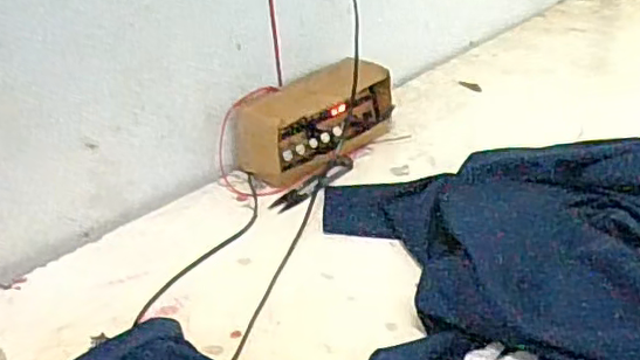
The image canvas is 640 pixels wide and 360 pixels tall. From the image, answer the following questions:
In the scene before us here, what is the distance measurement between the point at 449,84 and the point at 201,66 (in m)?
0.344

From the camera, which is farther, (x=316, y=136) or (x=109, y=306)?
(x=316, y=136)

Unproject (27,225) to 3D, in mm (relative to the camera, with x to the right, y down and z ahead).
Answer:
(-261, 40, 643)

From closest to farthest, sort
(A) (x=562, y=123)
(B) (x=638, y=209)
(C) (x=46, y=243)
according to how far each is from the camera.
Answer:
(B) (x=638, y=209) < (C) (x=46, y=243) < (A) (x=562, y=123)

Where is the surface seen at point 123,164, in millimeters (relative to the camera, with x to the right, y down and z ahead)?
(-193, -15, 706)

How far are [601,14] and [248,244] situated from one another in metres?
0.752

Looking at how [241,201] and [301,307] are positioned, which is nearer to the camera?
[301,307]

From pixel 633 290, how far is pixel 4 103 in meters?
0.522

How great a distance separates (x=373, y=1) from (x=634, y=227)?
0.454 metres

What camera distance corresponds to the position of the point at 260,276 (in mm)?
633

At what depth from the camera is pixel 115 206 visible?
0.706 metres

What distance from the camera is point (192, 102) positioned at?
75.0cm

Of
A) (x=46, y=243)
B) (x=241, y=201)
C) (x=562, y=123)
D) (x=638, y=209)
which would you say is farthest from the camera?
(x=562, y=123)

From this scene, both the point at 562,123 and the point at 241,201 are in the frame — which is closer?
the point at 241,201

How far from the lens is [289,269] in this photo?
64.1 cm

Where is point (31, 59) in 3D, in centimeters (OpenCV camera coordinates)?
(-25.1, -10.5, 62.7)

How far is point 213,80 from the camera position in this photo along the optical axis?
0.757m

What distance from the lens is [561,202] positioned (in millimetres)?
598

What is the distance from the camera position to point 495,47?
3.392 ft

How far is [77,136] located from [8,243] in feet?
0.374

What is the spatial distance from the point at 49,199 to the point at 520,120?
53.0 cm

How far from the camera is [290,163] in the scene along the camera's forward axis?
75.5 cm

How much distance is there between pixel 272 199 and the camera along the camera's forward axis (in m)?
0.731
